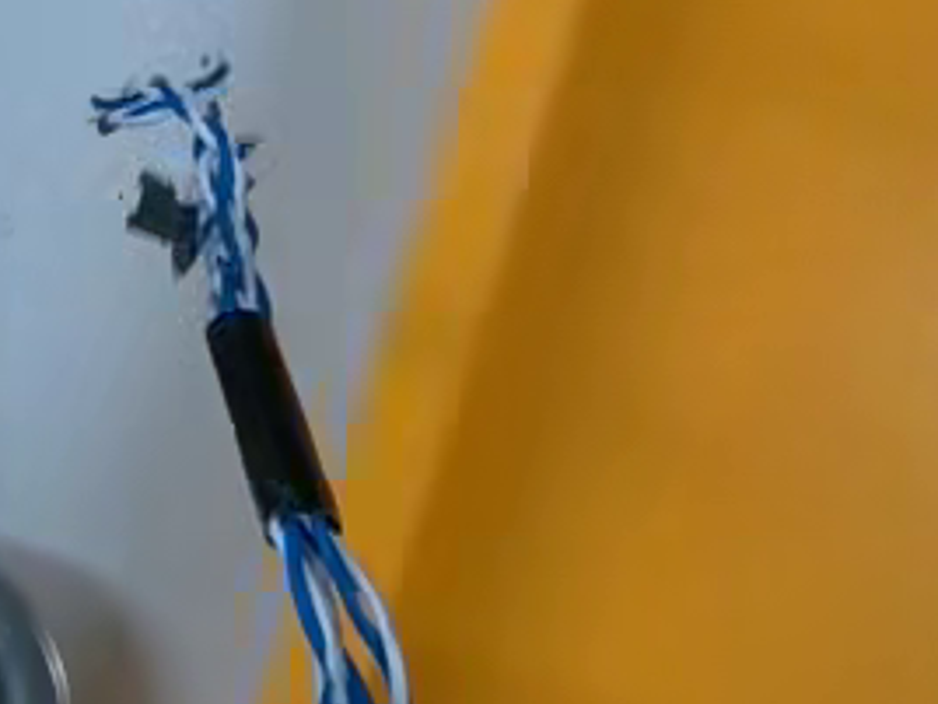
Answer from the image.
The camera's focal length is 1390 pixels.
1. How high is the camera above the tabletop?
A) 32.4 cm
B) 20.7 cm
A)
